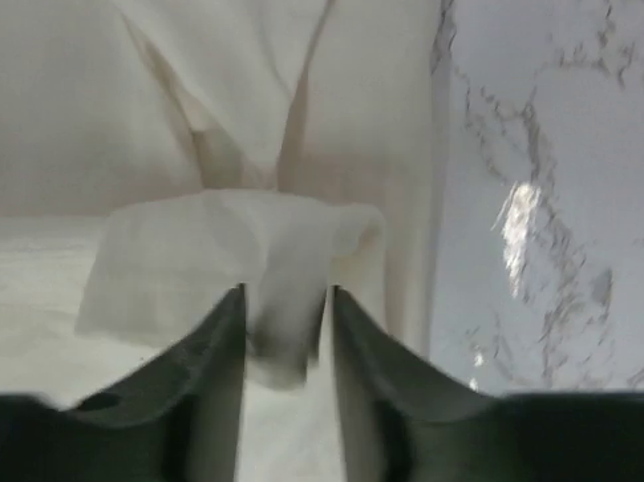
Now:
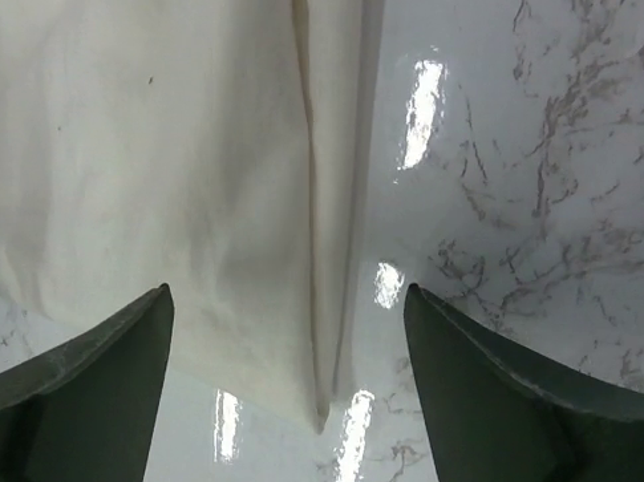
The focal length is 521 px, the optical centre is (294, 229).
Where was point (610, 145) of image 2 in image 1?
[583, 336]
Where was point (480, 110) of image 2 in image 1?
[504, 319]
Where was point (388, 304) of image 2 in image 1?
hidden
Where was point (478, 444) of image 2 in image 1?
on the gripper
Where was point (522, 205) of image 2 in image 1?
[535, 370]
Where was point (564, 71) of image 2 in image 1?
[554, 297]
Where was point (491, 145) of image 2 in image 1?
[513, 338]
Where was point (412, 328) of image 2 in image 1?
on the gripper
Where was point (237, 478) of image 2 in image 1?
out of view
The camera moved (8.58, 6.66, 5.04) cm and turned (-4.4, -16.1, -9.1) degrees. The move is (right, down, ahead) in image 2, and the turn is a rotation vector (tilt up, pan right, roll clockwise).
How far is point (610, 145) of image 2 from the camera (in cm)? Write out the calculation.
In image 1: (583, 336)
Lens distortion: small
Without the rotation = (583, 336) rotated by (4.4, 16.1, 9.1) degrees = (783, 381)
Disparity in y = 381 - 145 = 236 px
Pixels from centre = 381 - 229 = 152 px
Depth = (focal length * move down - pixels from centre * move ahead) / disparity = (521 * 6.66 - 152 * 5.04) / 236 = (3469.86 - 766.08) / 236 = 2703.78 / 236 = 11.5 cm
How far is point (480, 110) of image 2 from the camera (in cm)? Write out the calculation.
In image 1: (504, 319)
Lens distortion: small
Without the rotation = (504, 319) rotated by (4.4, 16.1, 9.1) degrees = (678, 340)
Disparity in y = 340 - 110 = 230 px
Pixels from centre = 340 - 229 = 111 px
Depth = (focal length * move down - pixels from centre * move ahead) / disparity = (521 * 6.66 - 111 * 5.04) / 230 = (3469.86 - 559.44) / 230 = 2910.42 / 230 = 12.7 cm
